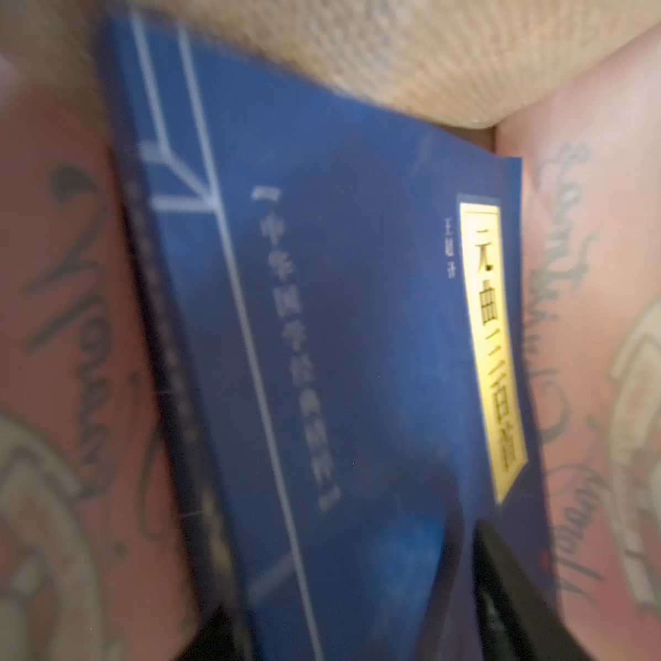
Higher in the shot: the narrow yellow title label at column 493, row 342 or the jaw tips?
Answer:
the narrow yellow title label at column 493, row 342
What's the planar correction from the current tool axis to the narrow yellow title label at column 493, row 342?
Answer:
right by 3.6 centimetres, then up by 3.3 centimetres
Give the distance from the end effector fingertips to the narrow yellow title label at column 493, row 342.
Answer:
6.2 centimetres
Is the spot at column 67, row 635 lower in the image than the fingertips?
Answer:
yes
